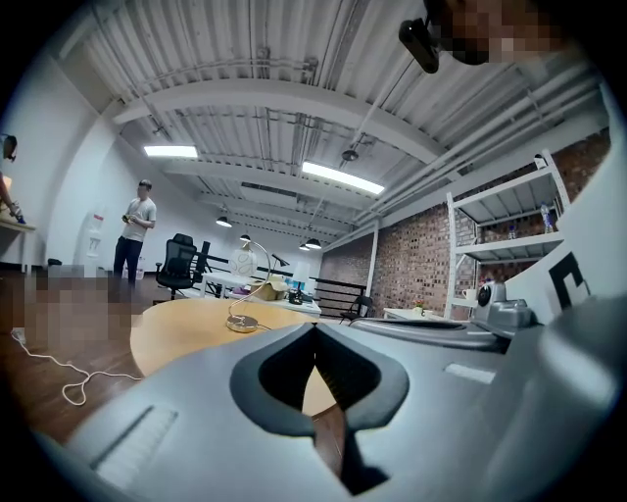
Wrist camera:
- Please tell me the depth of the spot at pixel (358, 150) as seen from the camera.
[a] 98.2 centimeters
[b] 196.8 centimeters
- b
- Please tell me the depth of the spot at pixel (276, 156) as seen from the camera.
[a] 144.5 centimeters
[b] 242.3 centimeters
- b
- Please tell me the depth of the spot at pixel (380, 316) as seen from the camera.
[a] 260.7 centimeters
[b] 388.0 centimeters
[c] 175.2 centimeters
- a
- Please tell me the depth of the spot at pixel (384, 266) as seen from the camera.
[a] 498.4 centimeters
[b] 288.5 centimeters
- b
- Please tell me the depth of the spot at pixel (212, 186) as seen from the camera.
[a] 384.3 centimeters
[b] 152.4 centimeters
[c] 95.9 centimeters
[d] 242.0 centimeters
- a
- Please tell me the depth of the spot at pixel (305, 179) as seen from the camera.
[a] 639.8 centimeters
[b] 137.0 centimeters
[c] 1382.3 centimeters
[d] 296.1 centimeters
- d
